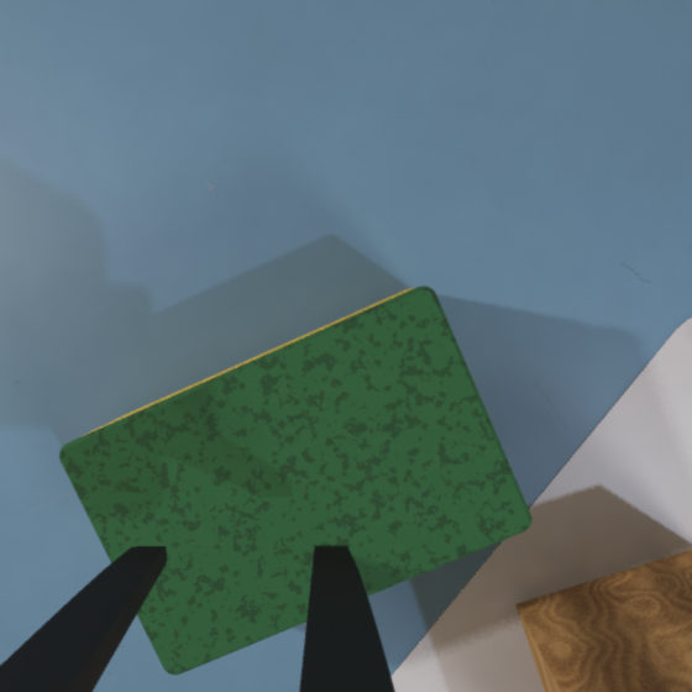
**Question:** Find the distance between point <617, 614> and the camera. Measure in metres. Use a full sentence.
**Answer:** Along the camera's viewing axis, point <617, 614> is 0.145 m out.

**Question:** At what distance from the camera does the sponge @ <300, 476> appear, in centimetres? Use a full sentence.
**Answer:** From where the picture was taken, the sponge @ <300, 476> is about 12.5 cm away.

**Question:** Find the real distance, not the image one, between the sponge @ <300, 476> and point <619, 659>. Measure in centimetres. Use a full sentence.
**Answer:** The real-world distance between the sponge @ <300, 476> and point <619, 659> is approximately 9.2 cm.

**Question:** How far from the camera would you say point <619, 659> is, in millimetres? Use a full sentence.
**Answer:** Looking through the camera, point <619, 659> is about 130 mm away.

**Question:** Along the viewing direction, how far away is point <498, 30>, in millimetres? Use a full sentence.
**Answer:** The distance from the camera to point <498, 30> is 150 mm.

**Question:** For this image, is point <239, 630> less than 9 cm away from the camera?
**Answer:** no

